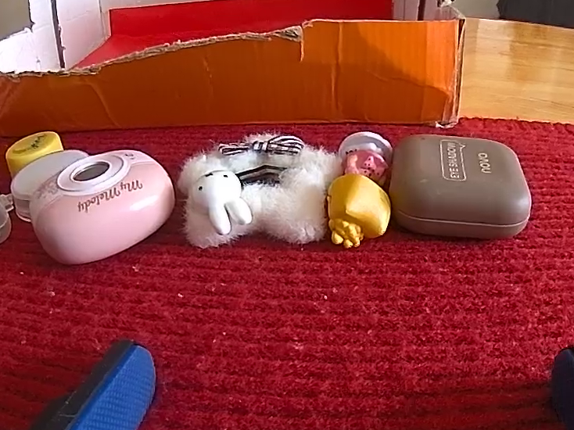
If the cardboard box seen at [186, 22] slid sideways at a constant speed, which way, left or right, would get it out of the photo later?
right
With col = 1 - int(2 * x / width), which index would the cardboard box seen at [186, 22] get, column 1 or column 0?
column 1
